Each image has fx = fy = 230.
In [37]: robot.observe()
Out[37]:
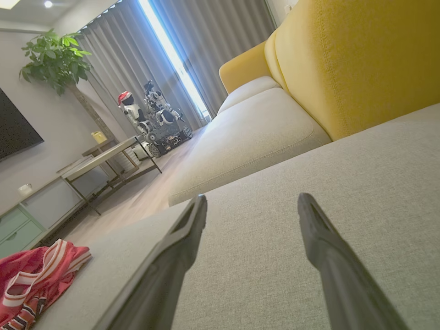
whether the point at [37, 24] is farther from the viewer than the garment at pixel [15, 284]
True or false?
true
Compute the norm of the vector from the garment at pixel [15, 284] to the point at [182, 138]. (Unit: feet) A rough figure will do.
11 feet
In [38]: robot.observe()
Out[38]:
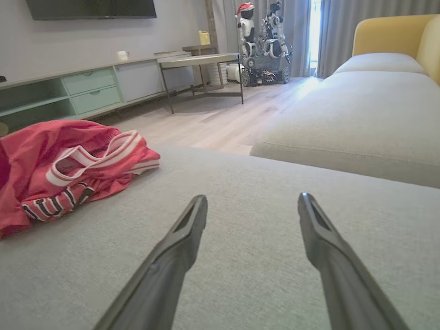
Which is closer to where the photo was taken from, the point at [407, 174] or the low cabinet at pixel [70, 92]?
the point at [407, 174]
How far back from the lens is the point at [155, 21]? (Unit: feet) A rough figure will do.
9 feet
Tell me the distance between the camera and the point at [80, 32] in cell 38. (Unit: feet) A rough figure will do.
7 feet
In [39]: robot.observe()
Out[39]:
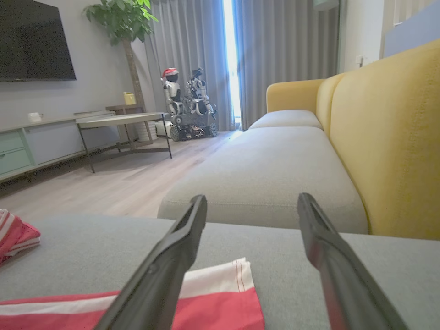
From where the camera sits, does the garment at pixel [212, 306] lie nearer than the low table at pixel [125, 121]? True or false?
true
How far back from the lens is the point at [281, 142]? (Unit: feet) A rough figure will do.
3 feet
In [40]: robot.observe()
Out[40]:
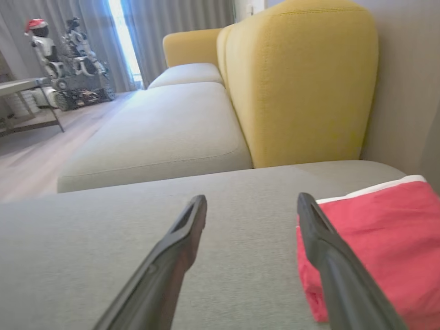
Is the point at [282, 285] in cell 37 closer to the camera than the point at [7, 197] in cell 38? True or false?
true
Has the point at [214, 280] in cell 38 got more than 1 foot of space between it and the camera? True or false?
false
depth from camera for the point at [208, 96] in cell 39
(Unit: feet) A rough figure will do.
12 feet
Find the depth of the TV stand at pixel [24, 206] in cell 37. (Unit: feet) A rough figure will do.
7 feet
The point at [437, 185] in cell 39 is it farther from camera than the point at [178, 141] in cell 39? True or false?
false
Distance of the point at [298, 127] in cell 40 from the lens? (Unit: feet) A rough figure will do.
2 feet
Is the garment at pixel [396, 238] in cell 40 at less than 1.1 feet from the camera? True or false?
true
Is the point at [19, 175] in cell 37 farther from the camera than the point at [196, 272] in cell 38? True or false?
true
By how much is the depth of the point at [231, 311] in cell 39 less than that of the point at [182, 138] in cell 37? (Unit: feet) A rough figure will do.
11 feet
